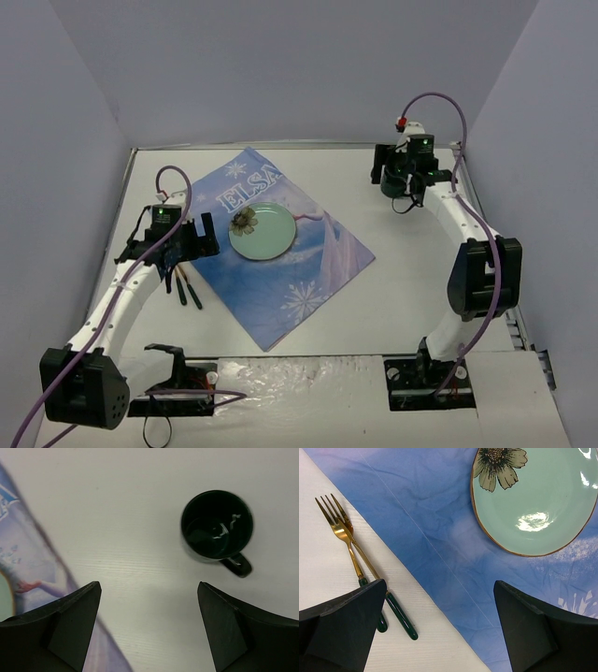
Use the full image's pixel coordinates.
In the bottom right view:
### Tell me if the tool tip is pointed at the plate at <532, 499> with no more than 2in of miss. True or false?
false

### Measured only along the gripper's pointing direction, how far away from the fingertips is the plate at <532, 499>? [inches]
6.3in

